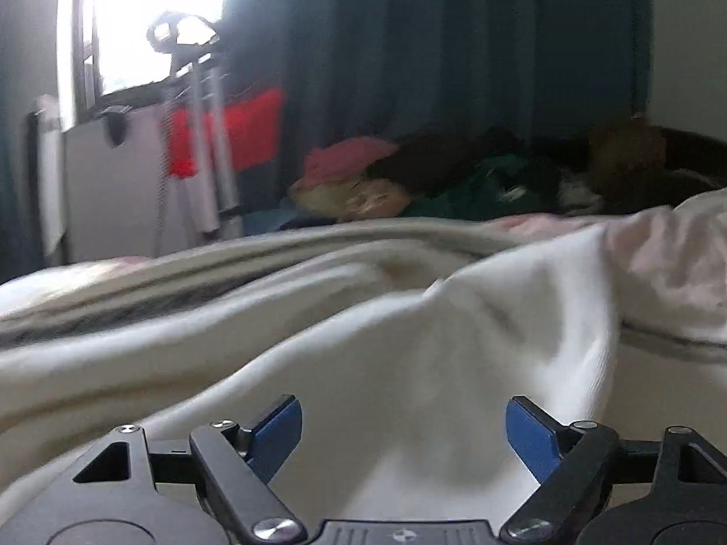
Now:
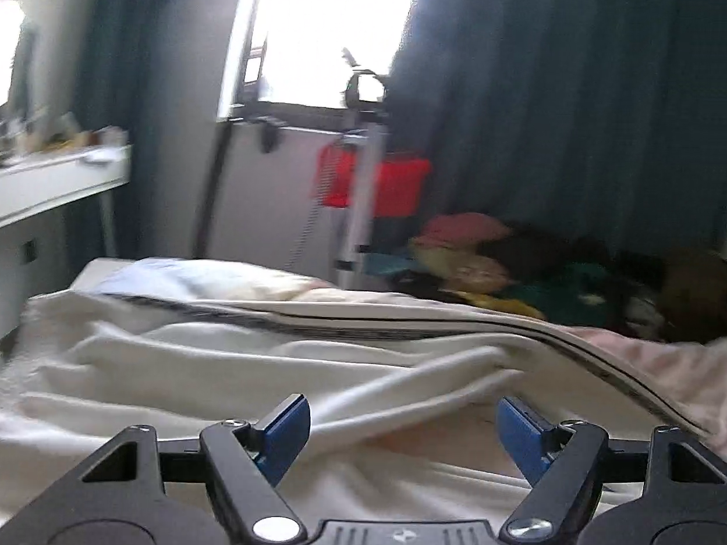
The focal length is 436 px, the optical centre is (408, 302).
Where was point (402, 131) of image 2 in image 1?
[252, 73]
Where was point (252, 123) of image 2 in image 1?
[97, 119]
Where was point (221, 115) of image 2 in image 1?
[66, 123]
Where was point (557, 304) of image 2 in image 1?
[475, 211]
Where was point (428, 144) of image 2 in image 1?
[284, 79]
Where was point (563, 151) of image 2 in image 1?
[439, 47]
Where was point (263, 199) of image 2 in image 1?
[126, 196]
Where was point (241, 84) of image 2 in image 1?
[81, 85]
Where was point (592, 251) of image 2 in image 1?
[500, 144]
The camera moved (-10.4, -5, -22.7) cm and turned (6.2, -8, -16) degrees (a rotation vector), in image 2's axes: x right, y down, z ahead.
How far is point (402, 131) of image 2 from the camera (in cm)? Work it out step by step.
Match in image 1: (252, 73)
Lens distortion: too large to triangulate
Depth ≈ 159.7 cm
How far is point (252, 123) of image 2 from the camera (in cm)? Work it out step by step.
Match in image 1: (97, 119)
Lens distortion: too large to triangulate
Depth ≈ 160.8 cm
